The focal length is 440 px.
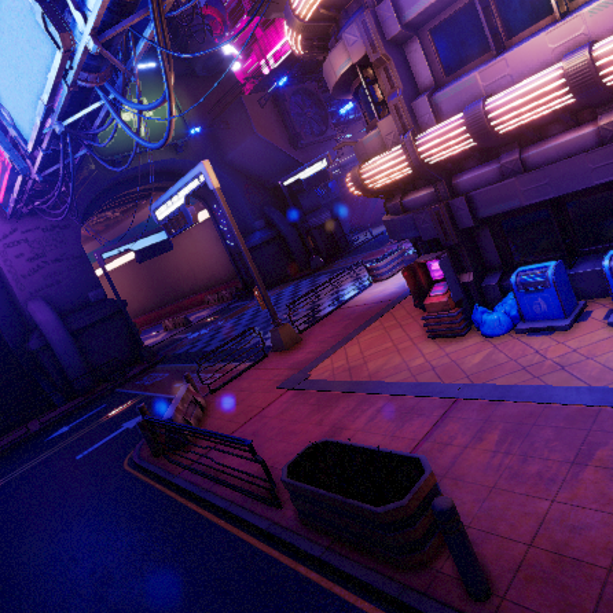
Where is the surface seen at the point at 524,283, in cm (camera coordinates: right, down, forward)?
(447, -49, 962)

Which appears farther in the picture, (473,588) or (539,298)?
(539,298)

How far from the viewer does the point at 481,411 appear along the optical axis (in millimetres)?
7623

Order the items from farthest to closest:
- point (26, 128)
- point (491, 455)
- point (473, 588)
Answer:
point (26, 128)
point (491, 455)
point (473, 588)

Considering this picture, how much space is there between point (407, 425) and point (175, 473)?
17.7ft

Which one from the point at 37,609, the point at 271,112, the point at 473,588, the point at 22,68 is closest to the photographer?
the point at 473,588

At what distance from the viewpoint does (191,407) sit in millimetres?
12506

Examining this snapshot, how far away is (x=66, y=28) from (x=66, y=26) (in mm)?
33

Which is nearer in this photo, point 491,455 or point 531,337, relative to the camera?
point 491,455

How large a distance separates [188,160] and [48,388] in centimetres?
1861

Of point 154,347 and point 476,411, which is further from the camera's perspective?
point 154,347

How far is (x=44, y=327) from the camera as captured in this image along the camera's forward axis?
2360 cm

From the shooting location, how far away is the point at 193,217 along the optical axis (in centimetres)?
1676

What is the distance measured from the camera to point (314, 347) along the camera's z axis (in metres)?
14.8

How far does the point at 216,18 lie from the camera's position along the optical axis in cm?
5314

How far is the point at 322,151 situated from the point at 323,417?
93.0 ft

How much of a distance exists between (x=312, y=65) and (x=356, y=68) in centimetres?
3789

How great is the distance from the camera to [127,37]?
12745 millimetres

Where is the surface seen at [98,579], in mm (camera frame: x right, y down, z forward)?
(-3708, 4823, 7582)

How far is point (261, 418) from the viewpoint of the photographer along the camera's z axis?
10.9m

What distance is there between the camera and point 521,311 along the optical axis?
985 cm

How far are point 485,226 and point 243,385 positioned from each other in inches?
326

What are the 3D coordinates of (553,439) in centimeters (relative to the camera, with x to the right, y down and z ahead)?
(330, 179, 637)
